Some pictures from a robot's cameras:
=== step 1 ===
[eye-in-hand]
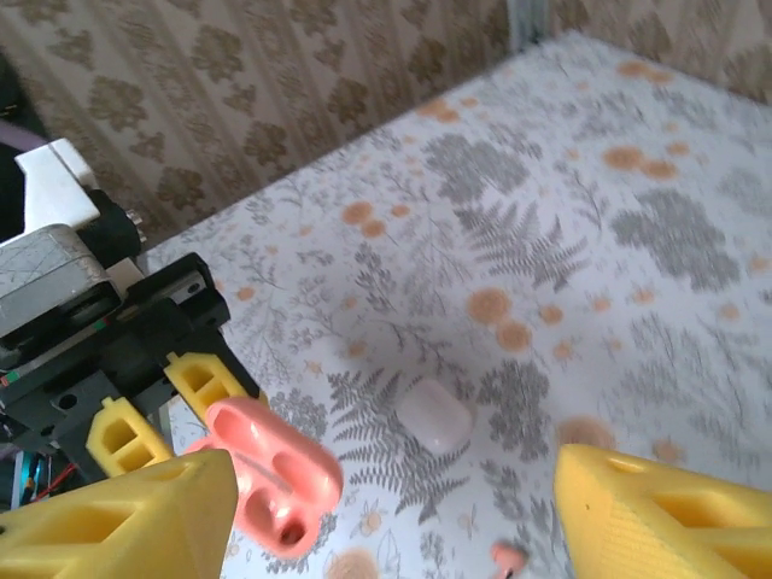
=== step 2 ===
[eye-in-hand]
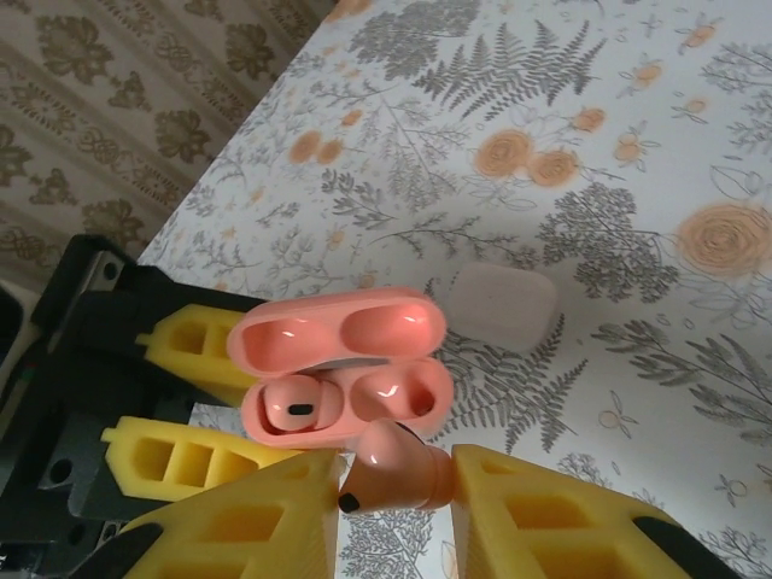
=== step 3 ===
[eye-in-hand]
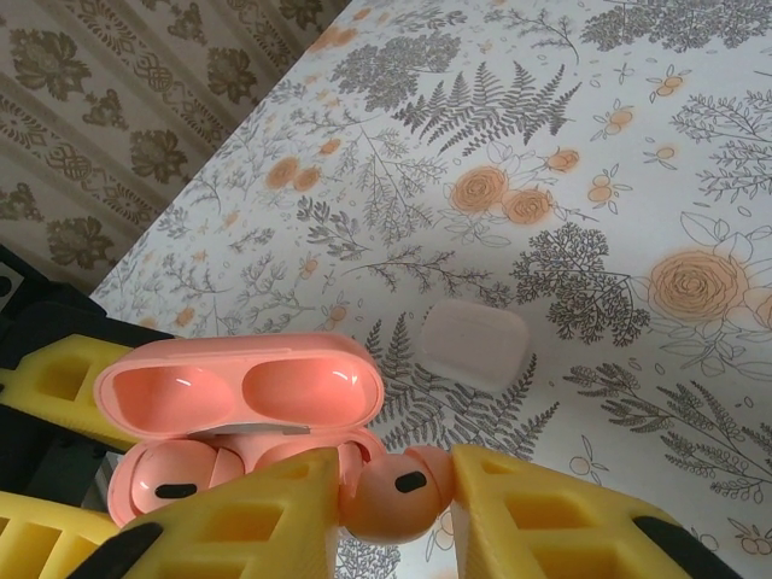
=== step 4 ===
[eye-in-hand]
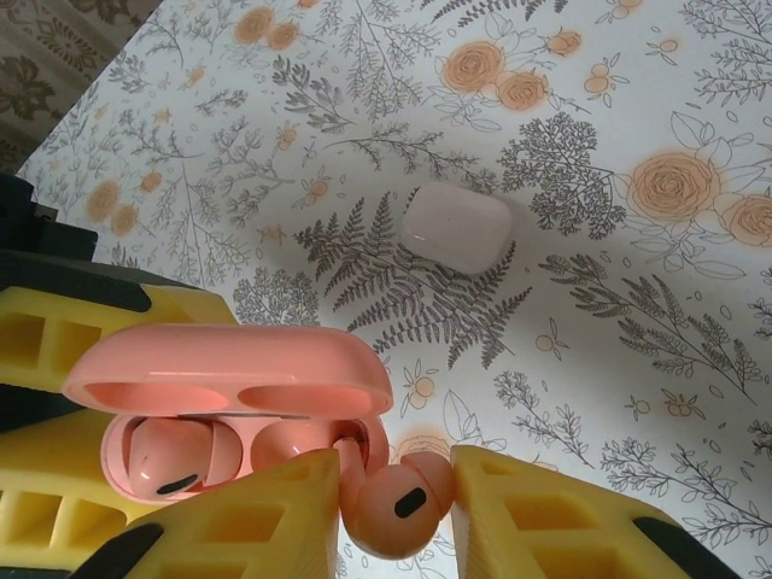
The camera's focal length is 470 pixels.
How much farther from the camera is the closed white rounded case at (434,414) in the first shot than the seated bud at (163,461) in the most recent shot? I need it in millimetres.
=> 278 mm.
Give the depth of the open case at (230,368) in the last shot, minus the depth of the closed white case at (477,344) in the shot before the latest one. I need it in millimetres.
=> -163 mm.
